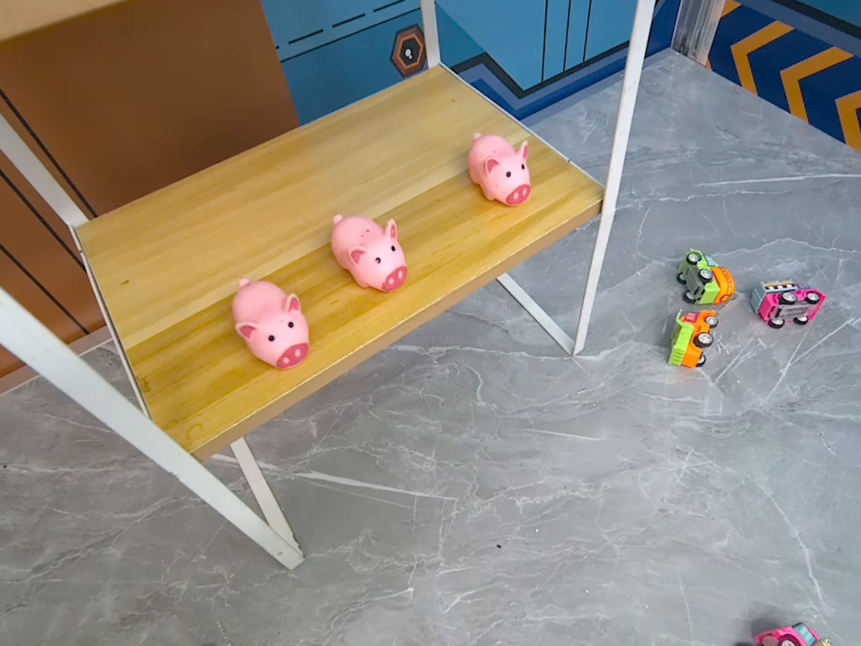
Edge to edge, the pink pig near (269,317) spans 4.1 cm.
